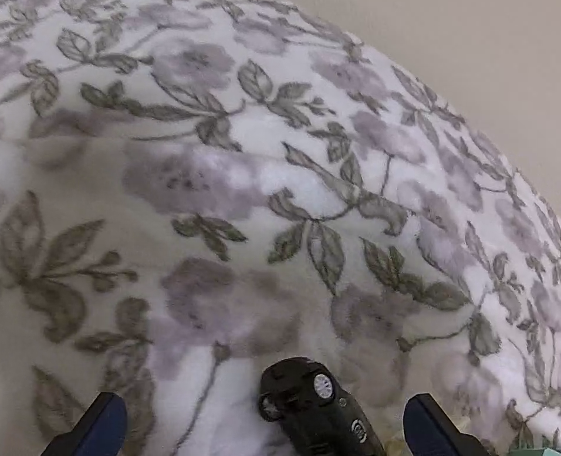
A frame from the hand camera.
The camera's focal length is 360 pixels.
Let me know the depth of the spot at pixel <317, 412>.
A. 0.12 m
B. 0.23 m
=> A. 0.12 m
What is the distance between the camera and the spot at pixel <156, 247>?
A. 0.45 m
B. 0.27 m
C. 0.16 m
=> C. 0.16 m
what is distance between the spot at pixel <326, 103> and the spot at pixel <442, 18>
A. 0.19 m
B. 0.42 m
C. 0.91 m
=> A. 0.19 m
which is deeper the spot at pixel <442, 195> or the spot at pixel <442, 18>
A. the spot at pixel <442, 195>
B. the spot at pixel <442, 18>
=> B. the spot at pixel <442, 18>
depth of the spot at pixel <257, 11>
A. 0.22 m
B. 0.15 m
C. 0.46 m
D. 0.32 m
=> D. 0.32 m
Work out how far the spot at pixel <326, 103> is from the camera's viewpoint.
A. 0.18 m
B. 0.26 m
C. 0.38 m
=> B. 0.26 m
Looking at this photo, what's the depth of the spot at pixel <34, 441>?
A. 0.05 m
B. 0.02 m
C. 0.10 m
D. 0.21 m
=> C. 0.10 m
How far off is the spot at pixel <156, 247> from the spot at pixel <257, 11>?
A. 0.13 m
B. 0.28 m
C. 0.06 m
D. 0.03 m
=> B. 0.28 m
